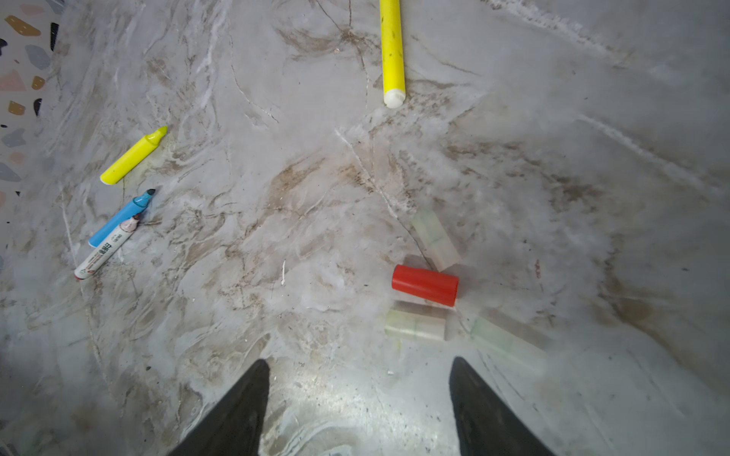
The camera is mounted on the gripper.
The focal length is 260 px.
In the eye-in-hand camera, how far vertically is the yellow pen at x=148, y=143 from the gripper's approach line?
up 3.4 centimeters
does the blue pen at x=135, y=206 fall within 10 centimeters of gripper tips
Reply YES or NO.
NO
Hey, is the red cap at x=432, y=285 within 4 centimeters of your fingertips right now? Reply YES or NO.
NO
Ignoring left-right and up-down, how far ahead of the fingers along the approach axis is the yellow pen at x=148, y=143?
24.7 centimeters
What's the lateral misalignment of the yellow pen at x=148, y=143 relative to the jaws?
left 24.2 centimeters
